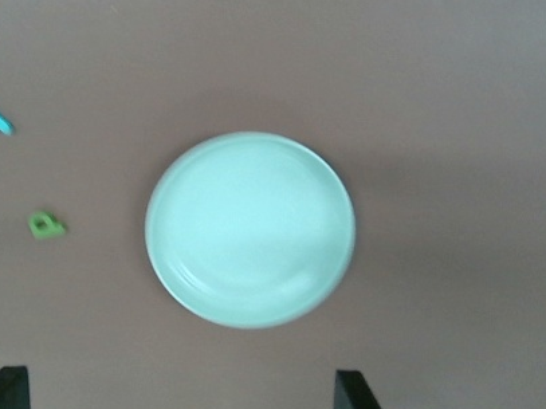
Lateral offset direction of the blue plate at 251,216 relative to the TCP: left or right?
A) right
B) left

A) right

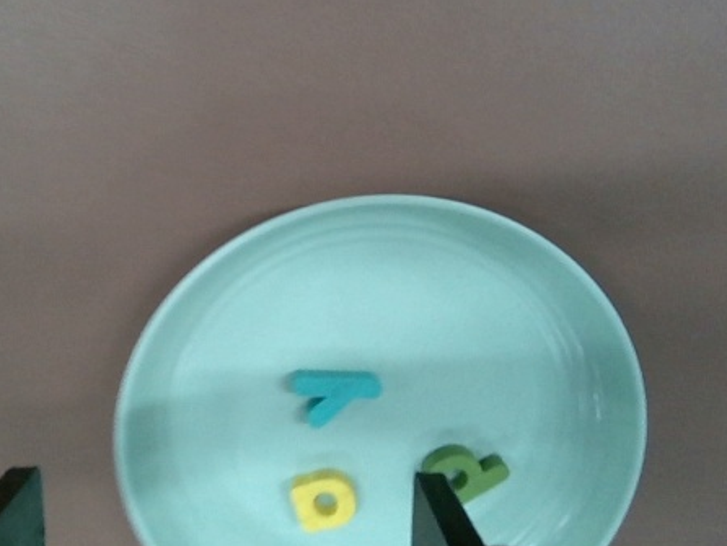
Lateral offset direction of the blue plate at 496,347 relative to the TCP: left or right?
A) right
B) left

A) right

